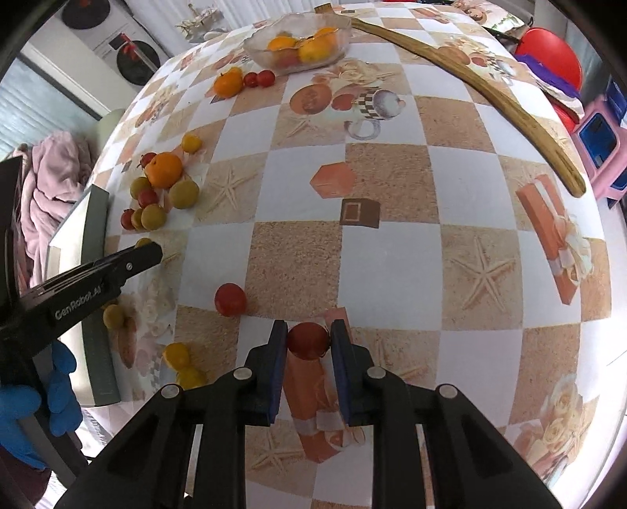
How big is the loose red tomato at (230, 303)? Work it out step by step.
Actual size ≈ 2.2 cm
Opposite edges: (230, 282), (230, 317)
Size in the image = 317 - 282 = 35 px
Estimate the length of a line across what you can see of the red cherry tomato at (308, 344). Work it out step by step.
Actual size ≈ 2.0 cm
Opposite edges: (308, 322), (308, 360)
Size in the image = 360 - 322 = 38 px
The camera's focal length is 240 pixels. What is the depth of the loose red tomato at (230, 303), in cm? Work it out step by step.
Depth = focal length × actual size / size in the image = 240 × 2.2 / 35 = 15.1 cm
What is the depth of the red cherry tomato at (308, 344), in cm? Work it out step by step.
Depth = focal length × actual size / size in the image = 240 × 2.0 / 38 = 12.6 cm
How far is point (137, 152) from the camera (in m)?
0.263
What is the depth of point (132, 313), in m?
0.188
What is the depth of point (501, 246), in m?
0.119
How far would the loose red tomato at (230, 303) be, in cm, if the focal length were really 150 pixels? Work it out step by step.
Depth = focal length × actual size / size in the image = 150 × 2.2 / 35 = 9.4 cm
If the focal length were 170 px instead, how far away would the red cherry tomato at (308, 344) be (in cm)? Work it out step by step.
Depth = focal length × actual size / size in the image = 170 × 2.0 / 38 = 8.9 cm
